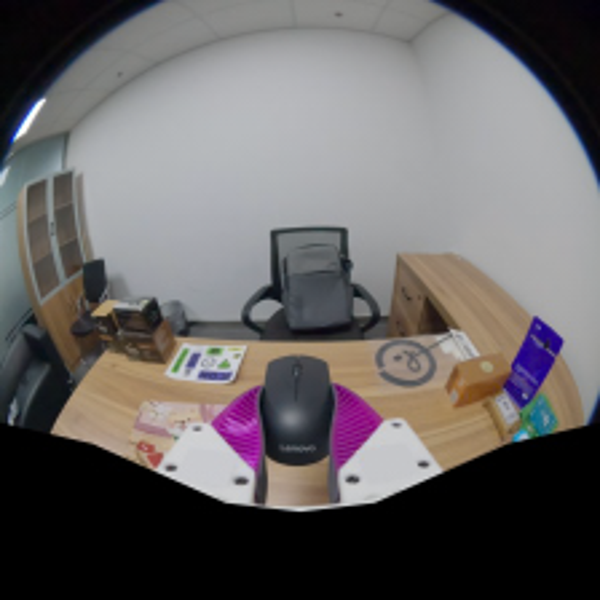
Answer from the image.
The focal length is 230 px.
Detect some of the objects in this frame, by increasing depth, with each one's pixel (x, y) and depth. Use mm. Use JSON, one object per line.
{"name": "brown cardboard box", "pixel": [470, 381], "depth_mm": 344}
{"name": "brown cardboard box", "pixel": [145, 346], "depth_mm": 515}
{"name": "white sticker sheet", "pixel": [191, 362], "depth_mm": 554}
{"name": "wooden cabinet", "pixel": [413, 312], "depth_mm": 1041}
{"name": "gray backpack", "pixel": [317, 293], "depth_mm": 1116}
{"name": "black office chair", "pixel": [282, 239], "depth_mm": 1244}
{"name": "gray trash bin", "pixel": [175, 314], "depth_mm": 1814}

